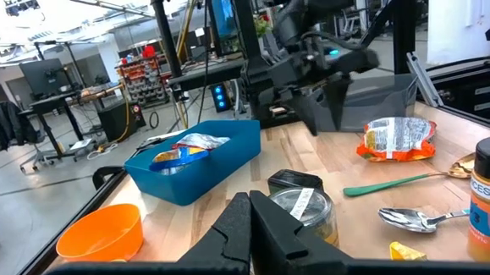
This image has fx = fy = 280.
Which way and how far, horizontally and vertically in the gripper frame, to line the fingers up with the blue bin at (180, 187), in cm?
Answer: 8.1 left / 15.5 down
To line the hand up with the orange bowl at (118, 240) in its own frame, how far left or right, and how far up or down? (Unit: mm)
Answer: 145 left / 172 down
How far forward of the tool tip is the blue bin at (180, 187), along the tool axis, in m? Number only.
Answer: 0.322
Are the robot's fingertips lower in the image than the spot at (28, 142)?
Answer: Yes
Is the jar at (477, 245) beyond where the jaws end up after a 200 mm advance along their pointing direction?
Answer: No
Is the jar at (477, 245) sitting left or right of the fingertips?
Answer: right
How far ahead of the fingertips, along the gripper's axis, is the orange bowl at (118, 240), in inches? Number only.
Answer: 7.9
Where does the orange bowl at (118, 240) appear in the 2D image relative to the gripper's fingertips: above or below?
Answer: Below
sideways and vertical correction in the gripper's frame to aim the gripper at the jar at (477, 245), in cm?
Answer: 21.8 right / 10.3 down
